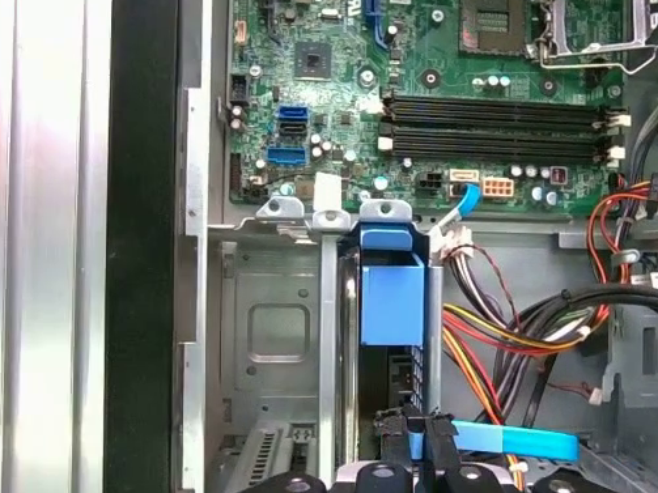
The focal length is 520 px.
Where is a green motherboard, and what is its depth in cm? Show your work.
Position in the image: (376, 41)
Opposite edges: (230, 68), (622, 75)
Span in pixels = √((622 − 230)² + (75 − 68)²) = 392 px
True span ≈ 24.4 cm
Depth = focal length × true span ÷ span in pixels = 520 × 24.4 ÷ 392 = 32.4 cm
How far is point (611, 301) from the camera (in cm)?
27.1
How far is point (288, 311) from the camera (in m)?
0.322
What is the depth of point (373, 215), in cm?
17.0
